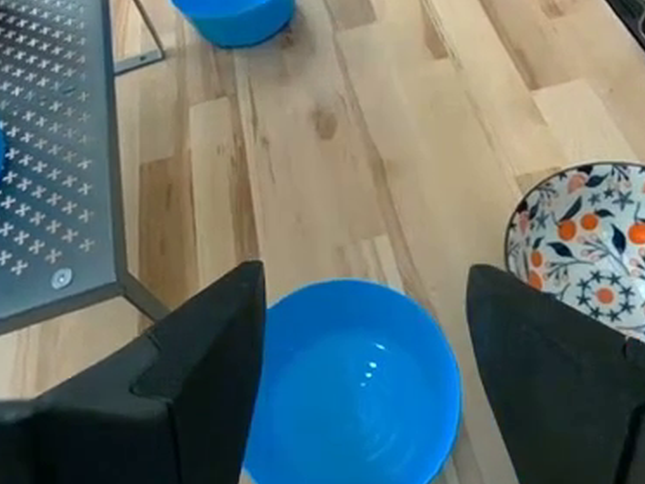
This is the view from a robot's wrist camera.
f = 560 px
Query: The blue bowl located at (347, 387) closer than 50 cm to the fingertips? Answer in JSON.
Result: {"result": true}
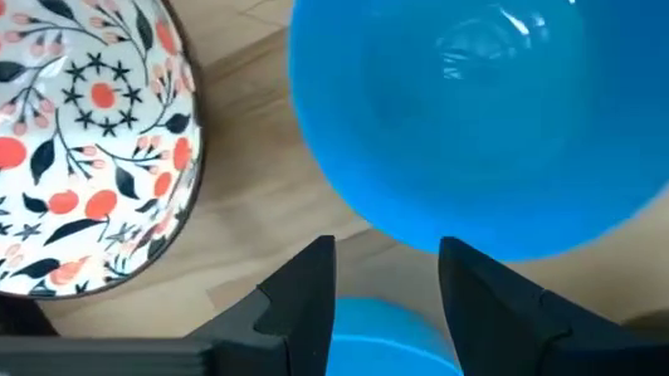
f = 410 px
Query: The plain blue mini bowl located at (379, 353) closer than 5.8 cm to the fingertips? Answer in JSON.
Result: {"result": false}
